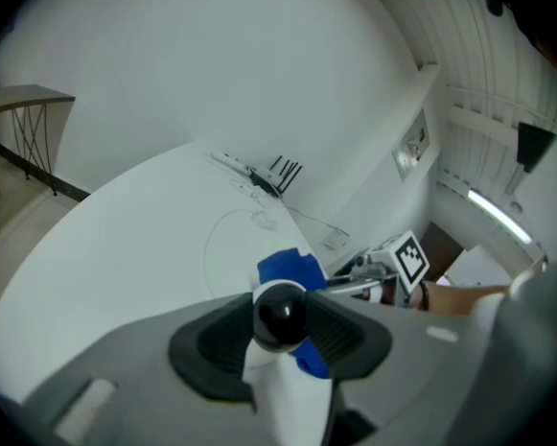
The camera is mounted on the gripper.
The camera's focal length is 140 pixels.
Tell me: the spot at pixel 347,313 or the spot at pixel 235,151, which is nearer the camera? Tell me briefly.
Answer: The nearer one is the spot at pixel 347,313.
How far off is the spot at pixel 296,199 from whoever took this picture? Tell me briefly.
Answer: I'd estimate 1.169 metres.
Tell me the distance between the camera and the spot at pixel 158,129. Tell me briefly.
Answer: Roughly 0.566 metres from the viewpoint.
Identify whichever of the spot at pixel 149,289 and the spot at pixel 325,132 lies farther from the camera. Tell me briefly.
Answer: The spot at pixel 325,132 sits farther back.
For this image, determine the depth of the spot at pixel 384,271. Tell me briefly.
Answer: It's roughly 0.161 metres from the lens.
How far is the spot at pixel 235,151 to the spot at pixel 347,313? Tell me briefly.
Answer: They're about 0.938 metres apart.
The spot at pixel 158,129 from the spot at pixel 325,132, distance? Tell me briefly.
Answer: It comes to 1.050 metres.
